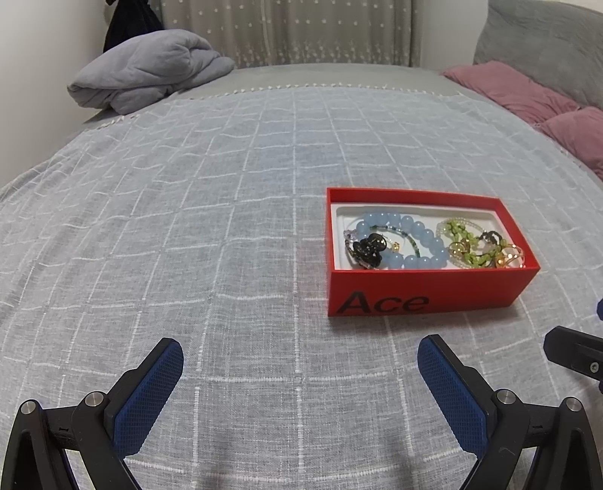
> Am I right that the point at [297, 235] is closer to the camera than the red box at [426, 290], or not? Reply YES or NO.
NO.
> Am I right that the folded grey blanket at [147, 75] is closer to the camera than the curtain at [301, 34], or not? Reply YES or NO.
YES.
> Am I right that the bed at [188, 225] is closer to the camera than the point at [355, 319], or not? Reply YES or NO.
NO.
